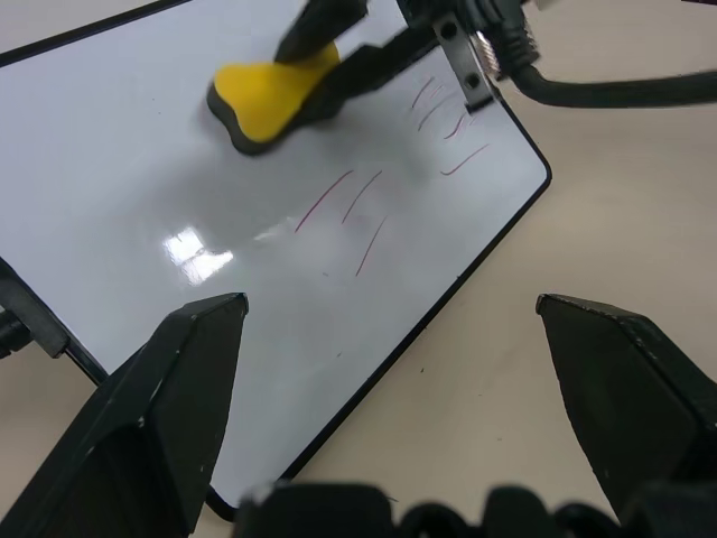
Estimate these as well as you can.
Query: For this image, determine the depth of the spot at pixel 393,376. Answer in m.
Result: Roughly 0.233 m.
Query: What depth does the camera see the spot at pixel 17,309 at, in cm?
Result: I'd estimate 15.6 cm.
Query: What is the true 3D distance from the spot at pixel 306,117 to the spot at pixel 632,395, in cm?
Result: Approximately 19.0 cm.
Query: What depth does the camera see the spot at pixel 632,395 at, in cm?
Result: That's 7.0 cm.
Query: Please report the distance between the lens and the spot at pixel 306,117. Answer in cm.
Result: About 21.9 cm from the camera.
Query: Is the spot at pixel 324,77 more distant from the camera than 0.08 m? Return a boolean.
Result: true
